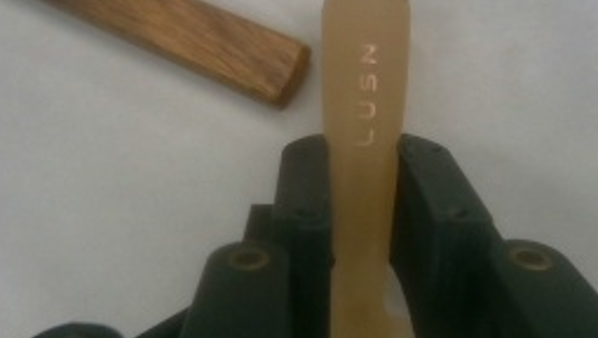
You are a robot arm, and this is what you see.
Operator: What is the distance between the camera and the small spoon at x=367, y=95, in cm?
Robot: 8.1 cm.
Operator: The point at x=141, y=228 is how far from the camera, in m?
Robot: 0.121 m.
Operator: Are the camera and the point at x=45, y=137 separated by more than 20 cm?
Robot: Nope.
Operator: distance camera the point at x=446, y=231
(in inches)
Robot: 2.7 in.
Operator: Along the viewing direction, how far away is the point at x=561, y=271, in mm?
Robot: 65 mm.
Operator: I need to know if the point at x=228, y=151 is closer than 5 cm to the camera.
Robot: Nope.
